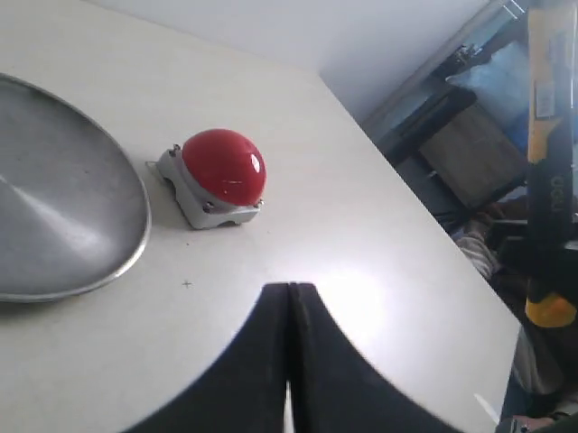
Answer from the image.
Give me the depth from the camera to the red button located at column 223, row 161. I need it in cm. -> Depth: 42 centimeters.
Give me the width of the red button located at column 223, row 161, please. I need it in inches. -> I'd put it at 3 inches.
